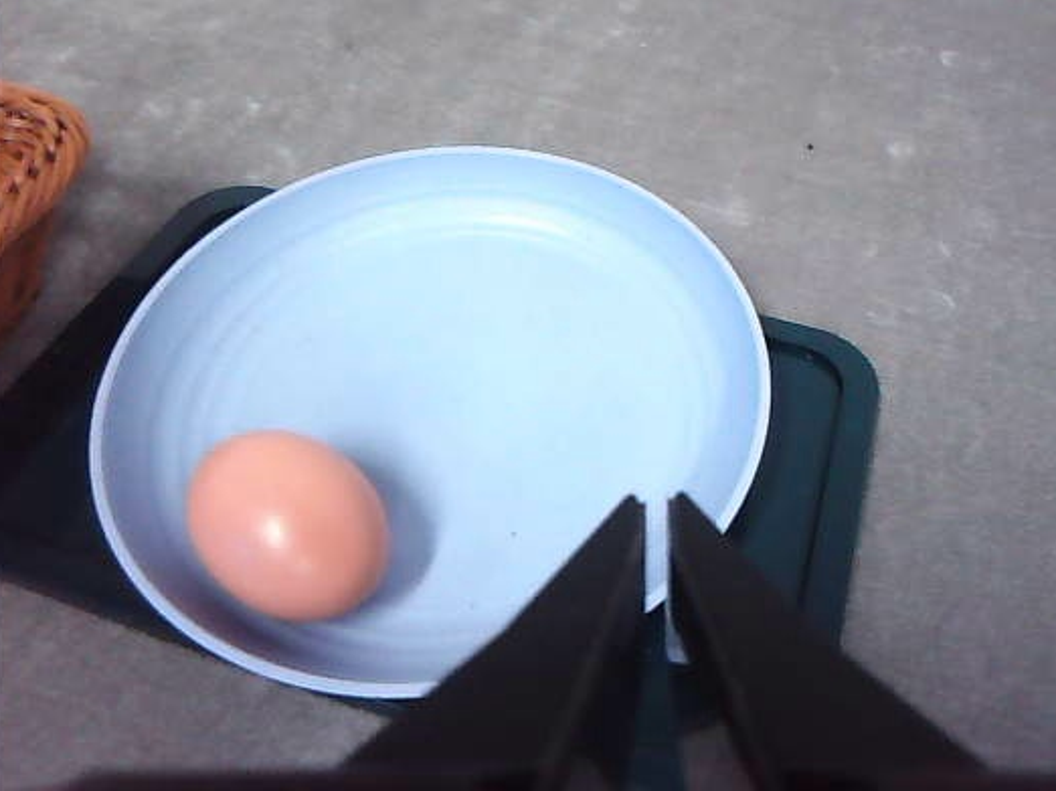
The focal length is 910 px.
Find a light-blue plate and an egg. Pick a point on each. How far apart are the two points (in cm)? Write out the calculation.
Light-blue plate: pixel (516, 308), depth ≈ 32.3 cm
Egg: pixel (288, 524), depth ≈ 23.0 cm
Difference across the image ≈ 6.9 cm
Depth difference = 32.3 − 23.0 = 9.3 cm
Total distance = √(difference across the image² + depth difference²) = √(6.9² + 9.3²) = 11.6 cm
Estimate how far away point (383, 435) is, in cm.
29.0
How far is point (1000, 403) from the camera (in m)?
0.320
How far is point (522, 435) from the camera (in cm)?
29.2
